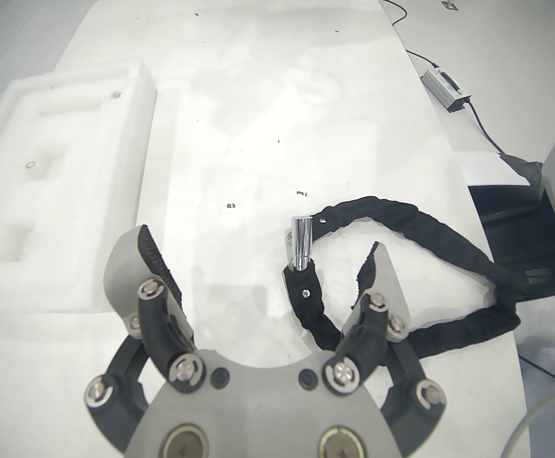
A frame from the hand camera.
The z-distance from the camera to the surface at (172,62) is 310 millimeters.
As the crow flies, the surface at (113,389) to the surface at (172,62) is 414 millimeters.
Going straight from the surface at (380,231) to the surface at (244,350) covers 184 millimeters.
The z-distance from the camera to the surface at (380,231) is 223 millimeters.
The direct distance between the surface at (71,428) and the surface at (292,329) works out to 219 millimeters.
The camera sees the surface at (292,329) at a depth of 191 millimeters.
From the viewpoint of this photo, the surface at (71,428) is 160 millimeters away.
